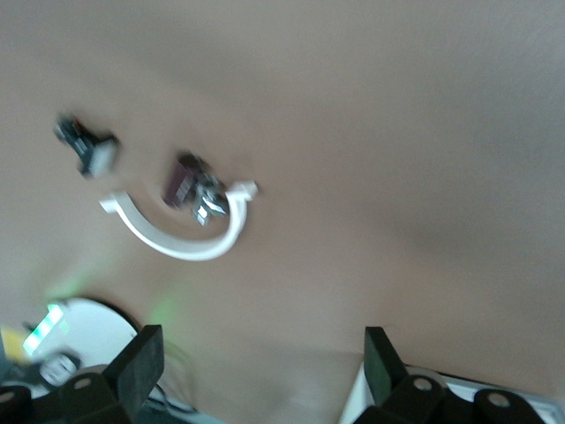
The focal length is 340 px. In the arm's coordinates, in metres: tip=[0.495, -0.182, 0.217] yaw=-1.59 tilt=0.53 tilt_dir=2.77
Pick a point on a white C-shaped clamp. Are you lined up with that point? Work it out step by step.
White C-shaped clamp: pixel (183, 249)
Spot straight below the gripper: (316, 158)
Offset right in the picture: about -0.166 m
Offset up in the picture: about -0.134 m
Picture right, in the arm's axes = (cos(yaw), sin(yaw)) = (cos(-1.59), sin(-1.59)) = (-0.019, -1.000)
Picture up, in the arm's axes = (-sin(yaw), cos(yaw)) = (1.000, -0.019)
Move = offset right * picture right + offset up * picture up = -0.166 * (-0.019, -1.000) + (-0.134) * (1.000, -0.019) = (-0.131, 0.169) m
Goal = tip + move = (0.495, -0.182) + (-0.131, 0.169) = (0.364, -0.013) m
Length of the move = sqrt((-0.131)^2 + 0.169^2) = 0.214 m
Lined up (within 0.02 m)? 0.214 >= 0.02, so no
